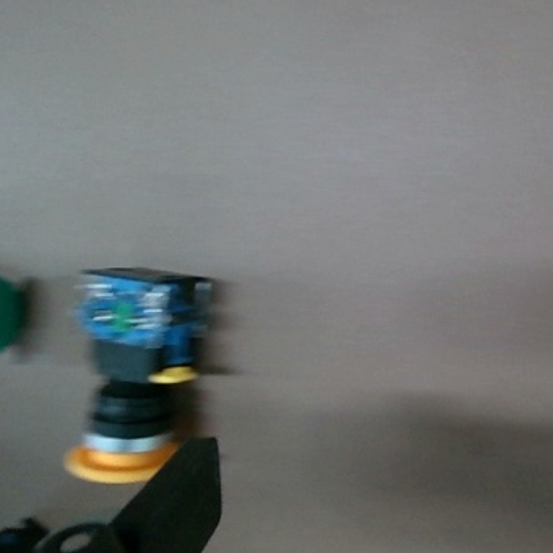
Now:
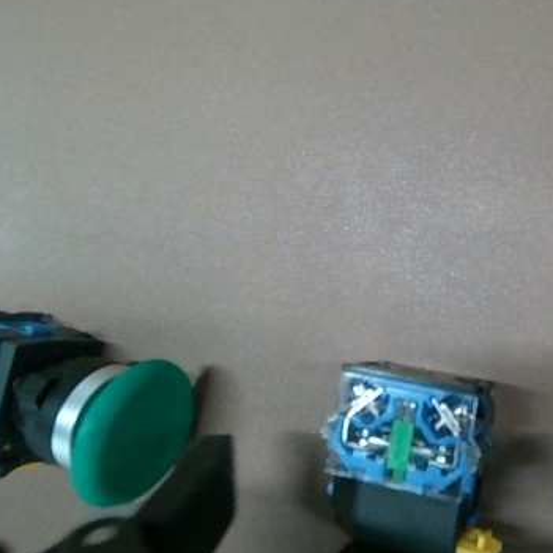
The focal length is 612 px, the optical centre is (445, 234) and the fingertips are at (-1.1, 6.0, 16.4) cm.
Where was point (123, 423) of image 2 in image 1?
out of view
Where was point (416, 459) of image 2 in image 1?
[131, 325]
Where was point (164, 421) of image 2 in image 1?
out of view
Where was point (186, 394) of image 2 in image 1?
[8, 296]
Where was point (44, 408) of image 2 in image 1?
out of view
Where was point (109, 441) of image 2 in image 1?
out of view
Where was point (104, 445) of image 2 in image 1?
out of view
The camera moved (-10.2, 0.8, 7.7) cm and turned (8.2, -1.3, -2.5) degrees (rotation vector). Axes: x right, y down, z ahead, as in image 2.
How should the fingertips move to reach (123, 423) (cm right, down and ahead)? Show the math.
In image 1: out of view, so can't triangulate
Estimated depth ≈ 15.0 cm
Right of the camera = (x − centre x) × depth ÷ focal length = (123 − 445) × 15.0 ÷ 612 = -7.9 cm
Down from the camera = (y − centre y) × depth ÷ focal length = (423 − 234) × 15.0 ÷ 612 = 4.6 cm
From the fingertips = (right, down, depth) − fingertips = (-7.9, 4.6, 15.0) − (-1.1, 6.0, 16.4) = (-6.8, -1.4, -1.4) cm
Would closing now pinch that exact spot? no
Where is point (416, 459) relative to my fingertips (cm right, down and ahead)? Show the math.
In image 1: (131, 325)
Lens distortion: small
Corrected for the turn = (131, 325) rotated by (-8.2, 1.3, 2.5) degrees = (133, 401)
Disparity in x = 133 − 416 = -283 px
Pixels from centre = 133 − 445 = -312 px
Depth = (focal length × move right − pixels from centre × move ahead) ÷ disparity = (612 × (-10.2) − (-312) × 7.7) ÷ (-283) = (-6242.4 − (-2402.4)) ÷ (-283) = -3840 ÷ (-283) = 13.6 cm
Right of the camera = (x − centre x) × depth ÷ focal length = (416 − 445) × 13.6 ÷ 612 = -0.6 cm
Down from the camera = (y − centre y) × depth ÷ focal length = (459 − 234) × 13.6 ÷ 612 = 5.0 cm
From the fingertips = (right, down, depth) − fingertips = (-0.6, 5.0, 13.6) − (-1.1, 6.0, 16.4) = (0.5, -1.0, -2.8) cm
Would closing now pinch that exact spot? maybe
